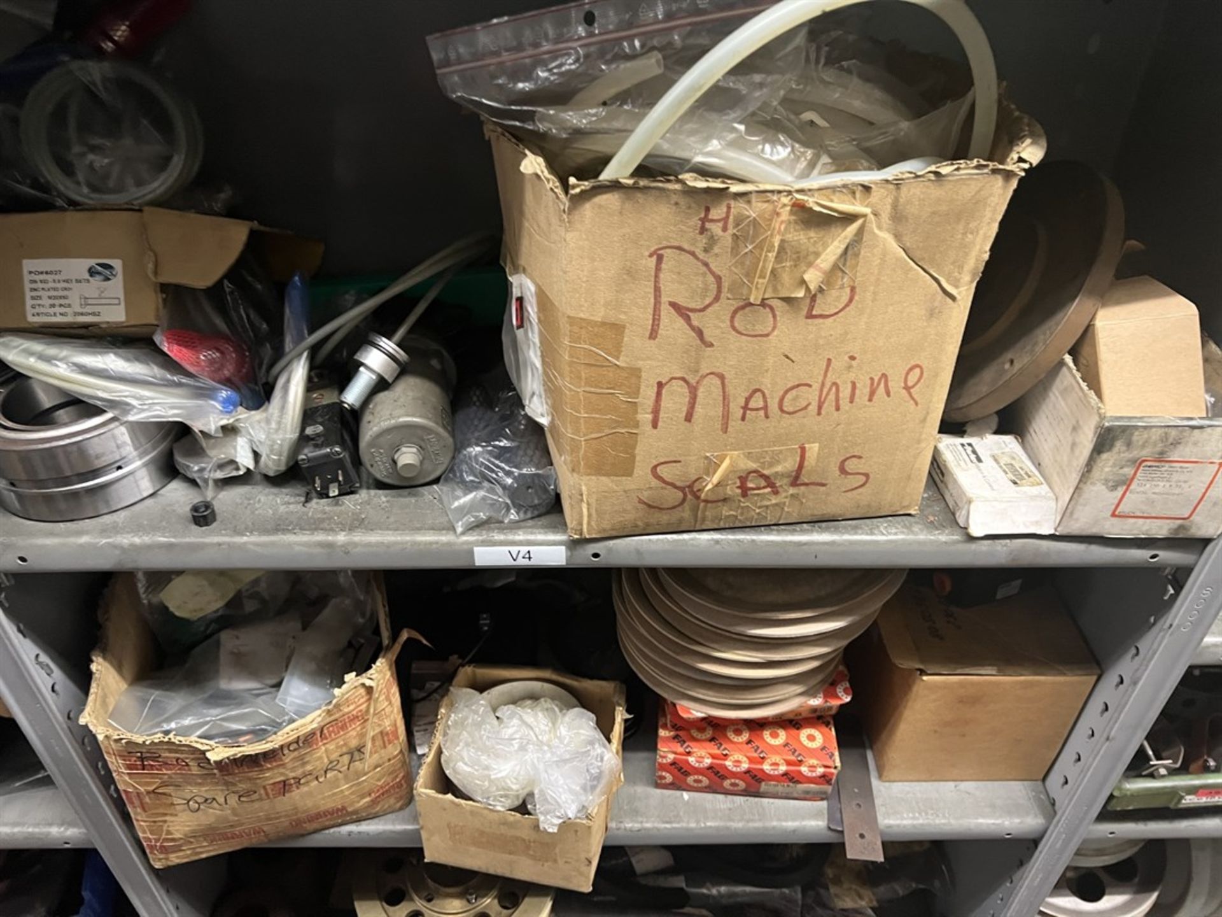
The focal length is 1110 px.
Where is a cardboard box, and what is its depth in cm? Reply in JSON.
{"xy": [746, 336], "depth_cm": 70.2}
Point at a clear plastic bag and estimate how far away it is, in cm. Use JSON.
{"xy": [248, 652], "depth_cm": 100.4}
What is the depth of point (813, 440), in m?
0.75
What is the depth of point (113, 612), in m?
0.95
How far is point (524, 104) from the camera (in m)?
0.71
